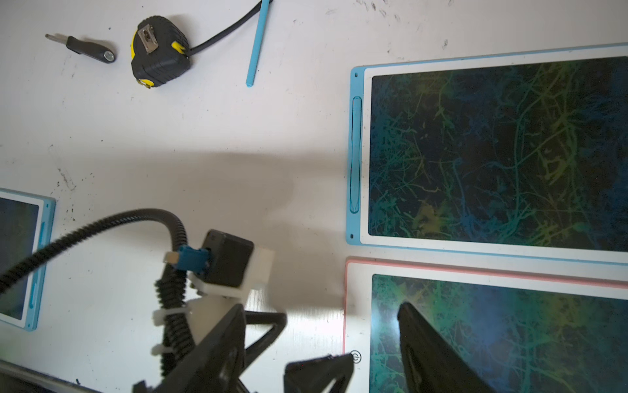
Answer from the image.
For a straight-on approach to the pink-edged writing tablet at [492, 333], shift the end effector 17.2 cm right and 12.1 cm down.
For a straight-on approach to the blue-edged tablet at [492, 152], shift the end effector 17.8 cm right and 2.3 cm up.
For a straight-on approach to the light-blue stylus at [257, 44], shift the end effector 7.7 cm left and 12.2 cm up.
The light-blue stylus at [257, 44] has a depth from the camera of 28.3 cm.
The approach-axis offset between the TCP and the blue-edged tablet at [492, 152] is 15.6 cm.
Along where the gripper points, the separation between its tips and the pink-edged writing tablet at [492, 333] is 7.4 cm.
